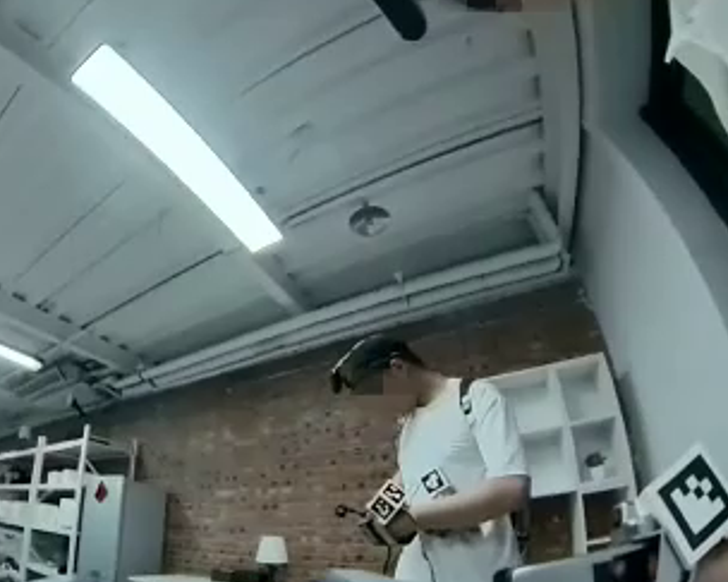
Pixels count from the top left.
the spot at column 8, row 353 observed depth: 214.7 centimeters.
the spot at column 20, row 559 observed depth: 186.1 centimeters.
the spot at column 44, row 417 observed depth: 366.1 centimeters.
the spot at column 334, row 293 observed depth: 313.7 centimeters.
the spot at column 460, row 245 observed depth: 293.5 centimeters.
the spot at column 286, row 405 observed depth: 283.2 centimeters.
